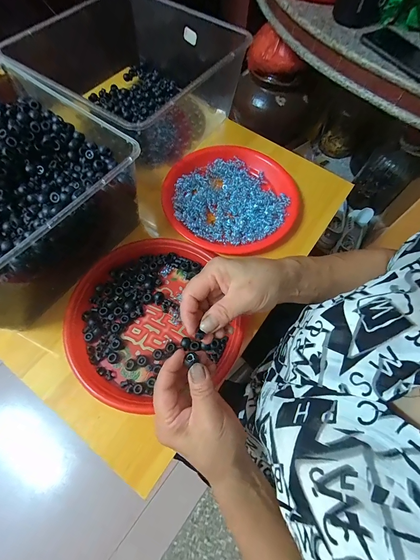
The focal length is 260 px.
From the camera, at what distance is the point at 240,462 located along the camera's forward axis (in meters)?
0.249

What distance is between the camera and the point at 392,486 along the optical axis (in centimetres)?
15.7

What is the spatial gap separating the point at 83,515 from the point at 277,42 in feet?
5.373

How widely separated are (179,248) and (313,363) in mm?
255

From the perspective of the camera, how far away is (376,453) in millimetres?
171

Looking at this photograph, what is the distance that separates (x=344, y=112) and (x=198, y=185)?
861 mm

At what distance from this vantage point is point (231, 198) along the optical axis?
1.532 feet

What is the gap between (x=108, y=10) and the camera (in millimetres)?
548

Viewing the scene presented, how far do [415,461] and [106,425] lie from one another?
324 millimetres

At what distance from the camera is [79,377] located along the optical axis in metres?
0.327

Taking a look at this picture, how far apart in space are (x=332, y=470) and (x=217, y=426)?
9.4cm

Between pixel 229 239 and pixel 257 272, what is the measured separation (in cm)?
19.0

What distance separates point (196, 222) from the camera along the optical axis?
43.8cm

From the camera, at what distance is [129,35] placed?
576 mm

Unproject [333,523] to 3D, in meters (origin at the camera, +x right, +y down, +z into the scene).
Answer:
(0.077, 0.152, 0.165)

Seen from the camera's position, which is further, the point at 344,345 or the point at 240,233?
the point at 240,233

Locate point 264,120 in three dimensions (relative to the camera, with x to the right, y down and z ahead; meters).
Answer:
(0.241, -0.703, 1.165)

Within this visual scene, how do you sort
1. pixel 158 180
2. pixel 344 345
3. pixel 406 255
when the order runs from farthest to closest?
pixel 158 180 → pixel 406 255 → pixel 344 345

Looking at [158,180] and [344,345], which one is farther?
[158,180]

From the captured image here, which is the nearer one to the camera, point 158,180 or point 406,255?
point 406,255

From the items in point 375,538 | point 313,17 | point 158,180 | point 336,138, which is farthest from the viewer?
point 336,138

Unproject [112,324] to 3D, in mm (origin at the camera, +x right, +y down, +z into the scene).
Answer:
(-138, 62, 373)

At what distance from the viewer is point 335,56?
575 mm
